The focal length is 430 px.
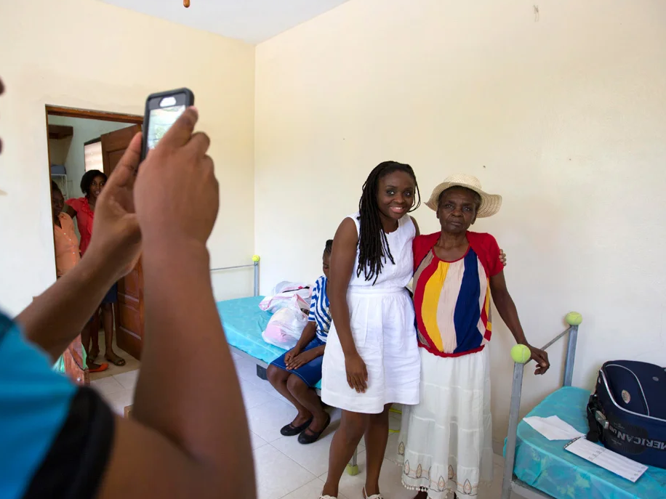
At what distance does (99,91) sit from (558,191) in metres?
3.15

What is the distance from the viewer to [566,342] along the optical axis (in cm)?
238

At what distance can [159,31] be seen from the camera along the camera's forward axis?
11.2ft

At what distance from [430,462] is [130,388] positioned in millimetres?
2367

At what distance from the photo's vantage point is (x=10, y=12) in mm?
2680

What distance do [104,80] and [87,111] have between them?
10.9 inches

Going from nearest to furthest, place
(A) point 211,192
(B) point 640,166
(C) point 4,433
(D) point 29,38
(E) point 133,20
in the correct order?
(C) point 4,433, (A) point 211,192, (B) point 640,166, (D) point 29,38, (E) point 133,20

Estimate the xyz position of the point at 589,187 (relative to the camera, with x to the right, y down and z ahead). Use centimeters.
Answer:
(124, -30, 229)

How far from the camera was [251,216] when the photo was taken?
13.7 ft

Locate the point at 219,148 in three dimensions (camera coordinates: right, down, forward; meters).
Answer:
(-1.05, -0.92, 3.88)

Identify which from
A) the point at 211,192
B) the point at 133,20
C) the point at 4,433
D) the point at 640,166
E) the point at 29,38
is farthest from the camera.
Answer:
the point at 133,20

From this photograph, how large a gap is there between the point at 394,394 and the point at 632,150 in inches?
61.7

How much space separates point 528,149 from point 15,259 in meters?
3.36

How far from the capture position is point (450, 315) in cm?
190

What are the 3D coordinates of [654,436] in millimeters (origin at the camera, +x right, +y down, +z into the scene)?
(1141, 678, 1665)

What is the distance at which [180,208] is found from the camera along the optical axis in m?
0.40

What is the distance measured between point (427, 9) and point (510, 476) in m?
2.60

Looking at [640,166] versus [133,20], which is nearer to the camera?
[640,166]

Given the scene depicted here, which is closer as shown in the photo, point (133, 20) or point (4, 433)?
point (4, 433)

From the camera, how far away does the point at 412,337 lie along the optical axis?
197 centimetres

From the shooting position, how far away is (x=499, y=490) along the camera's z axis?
7.57ft

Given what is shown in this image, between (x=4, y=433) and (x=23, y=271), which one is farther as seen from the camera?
(x=23, y=271)

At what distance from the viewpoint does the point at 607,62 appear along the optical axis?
2221mm
